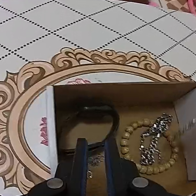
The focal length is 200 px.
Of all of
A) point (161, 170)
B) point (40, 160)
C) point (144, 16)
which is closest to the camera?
point (40, 160)

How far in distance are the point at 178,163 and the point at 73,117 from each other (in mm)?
153

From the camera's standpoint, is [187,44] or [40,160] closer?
[40,160]

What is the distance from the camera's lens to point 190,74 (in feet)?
1.01

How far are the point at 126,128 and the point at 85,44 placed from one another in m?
0.13

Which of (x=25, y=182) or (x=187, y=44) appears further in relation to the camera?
(x=187, y=44)

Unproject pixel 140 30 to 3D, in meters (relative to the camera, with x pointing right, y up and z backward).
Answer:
(0.070, 0.111, -0.315)

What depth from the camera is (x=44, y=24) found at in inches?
10.86

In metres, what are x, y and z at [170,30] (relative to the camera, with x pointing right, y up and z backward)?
(0.132, 0.120, -0.335)

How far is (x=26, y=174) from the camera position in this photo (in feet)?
0.67

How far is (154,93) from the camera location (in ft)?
0.74

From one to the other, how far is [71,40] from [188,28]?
0.764 feet

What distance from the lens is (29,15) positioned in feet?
0.91

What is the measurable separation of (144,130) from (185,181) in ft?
0.31

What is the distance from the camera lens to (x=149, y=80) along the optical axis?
284mm

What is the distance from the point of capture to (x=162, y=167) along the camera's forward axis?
236 millimetres

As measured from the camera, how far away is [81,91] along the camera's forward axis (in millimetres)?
192
